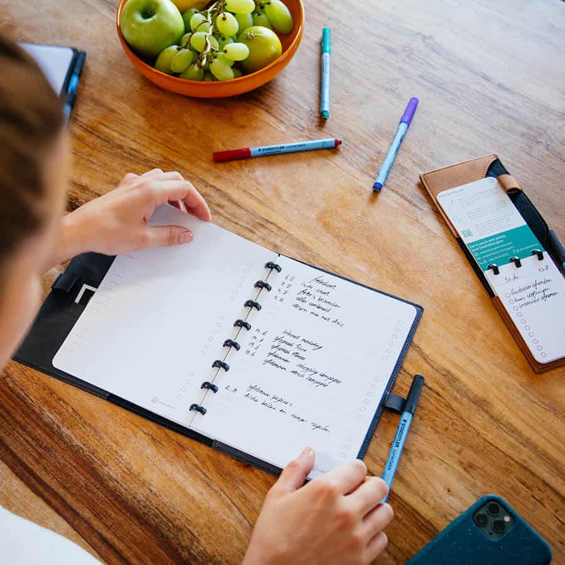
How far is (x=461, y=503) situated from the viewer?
73cm

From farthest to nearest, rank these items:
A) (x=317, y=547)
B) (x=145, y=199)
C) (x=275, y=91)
(x=275, y=91) > (x=145, y=199) > (x=317, y=547)

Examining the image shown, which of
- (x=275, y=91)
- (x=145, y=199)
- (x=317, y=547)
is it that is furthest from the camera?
(x=275, y=91)

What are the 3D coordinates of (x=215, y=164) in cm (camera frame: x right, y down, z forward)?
(-11, -20, 95)

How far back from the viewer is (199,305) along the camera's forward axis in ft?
2.72

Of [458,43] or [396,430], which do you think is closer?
[396,430]

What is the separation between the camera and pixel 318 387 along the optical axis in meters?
0.78

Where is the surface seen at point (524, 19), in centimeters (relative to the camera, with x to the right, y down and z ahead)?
(45, -49, 106)

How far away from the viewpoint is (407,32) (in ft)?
3.45

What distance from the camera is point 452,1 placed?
108 centimetres

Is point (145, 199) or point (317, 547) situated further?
point (145, 199)

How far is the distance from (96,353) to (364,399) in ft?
1.26

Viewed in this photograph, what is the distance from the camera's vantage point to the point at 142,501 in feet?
2.42

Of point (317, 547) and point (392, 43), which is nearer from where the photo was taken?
point (317, 547)

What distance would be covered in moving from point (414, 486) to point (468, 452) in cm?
9

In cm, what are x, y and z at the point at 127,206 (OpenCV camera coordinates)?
(-23, -11, 84)

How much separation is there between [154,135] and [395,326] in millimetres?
522

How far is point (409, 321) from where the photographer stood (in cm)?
82

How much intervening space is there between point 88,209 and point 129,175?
89 mm

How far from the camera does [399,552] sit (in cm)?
71

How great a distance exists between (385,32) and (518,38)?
242 mm

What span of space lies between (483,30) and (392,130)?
11.4 inches

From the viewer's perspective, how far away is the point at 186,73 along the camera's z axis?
946 millimetres
